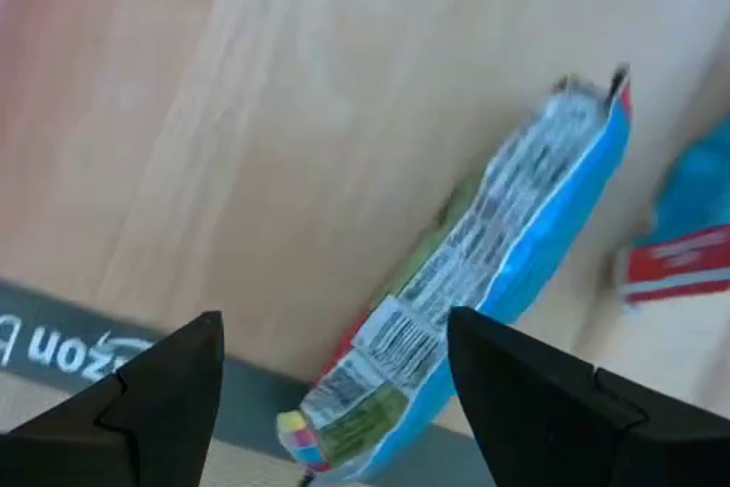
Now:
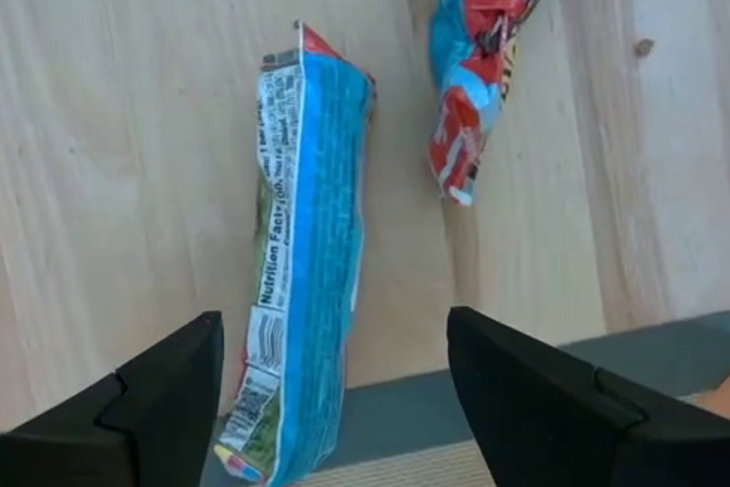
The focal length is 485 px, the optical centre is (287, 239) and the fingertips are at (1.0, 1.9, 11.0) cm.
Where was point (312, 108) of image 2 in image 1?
[593, 156]
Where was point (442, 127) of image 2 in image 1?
[685, 250]
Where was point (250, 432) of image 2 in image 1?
[336, 416]
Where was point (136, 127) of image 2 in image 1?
[389, 56]
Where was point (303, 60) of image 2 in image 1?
[613, 109]
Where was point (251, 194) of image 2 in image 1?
[450, 188]
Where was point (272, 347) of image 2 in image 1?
[391, 344]
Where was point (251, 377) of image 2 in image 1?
[352, 360]
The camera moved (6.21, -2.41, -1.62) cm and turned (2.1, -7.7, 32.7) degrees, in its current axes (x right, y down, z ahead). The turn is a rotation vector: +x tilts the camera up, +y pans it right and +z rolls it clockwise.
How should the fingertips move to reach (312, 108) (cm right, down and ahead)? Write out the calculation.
In image 1: (593, 156)
Lens distortion: small
Corrected for the turn = (593, 156) rotated by (-2.1, 7.7, -32.7) degrees = (585, -16)
Parallax in x = 585 − 312 = 273 px
Pixels from centre = 585 − 287 = 298 px
Depth = (focal length × move right − pixels from centre × move ahead) ÷ parallax = (485 × 6.21 − 298 × (-1.62)) ÷ 273 = (3011.85 − (-482.76)) ÷ 273 = 3494.61 ÷ 273 = 12.8 cm
Right of the camera = (x − centre x) × depth ÷ focal length = (312 − 287) × 12.8 ÷ 485 = 0.7 cm
Down from the camera = (y − centre y) × depth ÷ focal length = (108 − 239) × 12.8 ÷ 485 = -3.5 cm
Offset = (right, down, depth) − fingertips = (0.7, -3.5, 12.8) − (1.0, 1.9, 11.0) = (-0.3, -5.4, 1.8) cm
Would closing now pinch that exact spot? no
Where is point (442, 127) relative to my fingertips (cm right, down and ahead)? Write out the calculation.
In image 1: (685, 250)
Lens distortion: small
Corrected for the turn = (685, 250) rotated by (-2.1, 7.7, -32.7) degrees = (739, 7)
Parallax in x = 739 − 442 = 297 px
Pixels from centre = 739 − 287 = 452 px
Depth = (focal length × move right − pixels from centre × move ahead) ÷ parallax = (485 × 6.21 − 452 × (-1.62)) ÷ 297 = (3011.85 − (-732.24)) ÷ 297 = 3744.09 ÷ 297 = 12.6 cm
Right of the camera = (x − centre x) × depth ÷ focal length = (442 − 287) × 12.6 ÷ 485 = 4.0 cm
Down from the camera = (y − centre y) × depth ÷ focal length = (127 − 239) × 12.6 ÷ 485 = -2.9 cm
Offset = (right, down, depth) − fingertips = (4.0, -2.9, 12.6) − (1.0, 1.9, 11.0) = (3.0, -4.8, 1.6) cm
Would closing now pinch that exact spot? no
